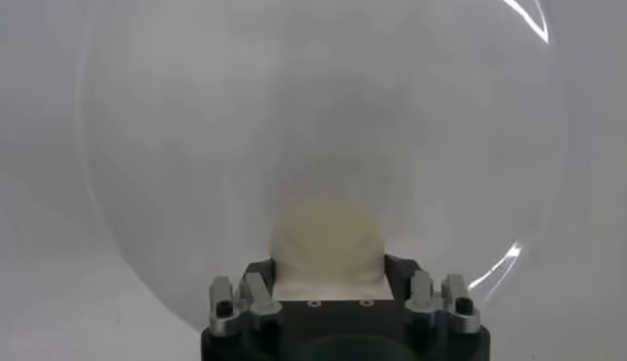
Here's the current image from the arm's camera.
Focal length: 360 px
How far away does the spot at <23, 216> sit from the point where this was shot?

223 millimetres

Camera-to-plate near <180, 139> range?

225 millimetres

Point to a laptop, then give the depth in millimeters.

I don't see any laptop in this image.

